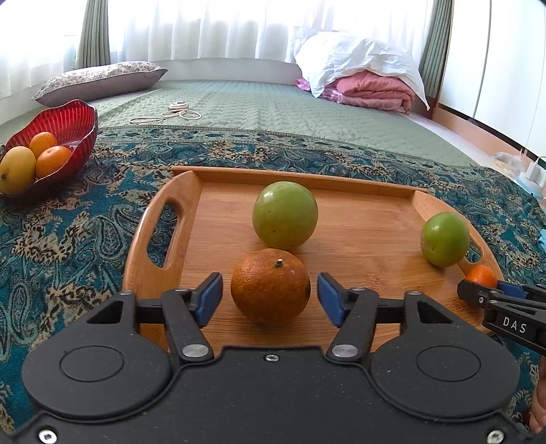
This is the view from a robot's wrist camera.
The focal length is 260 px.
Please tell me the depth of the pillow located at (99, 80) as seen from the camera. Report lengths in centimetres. approximately 84.3 cm
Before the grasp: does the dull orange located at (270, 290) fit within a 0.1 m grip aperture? yes
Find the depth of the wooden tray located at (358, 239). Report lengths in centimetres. approximately 25.9 cm
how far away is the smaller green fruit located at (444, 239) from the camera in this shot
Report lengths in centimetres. approximately 21.1 cm
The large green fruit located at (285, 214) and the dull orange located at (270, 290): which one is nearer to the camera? the dull orange
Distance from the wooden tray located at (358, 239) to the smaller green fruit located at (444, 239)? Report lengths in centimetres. approximately 9.4 cm
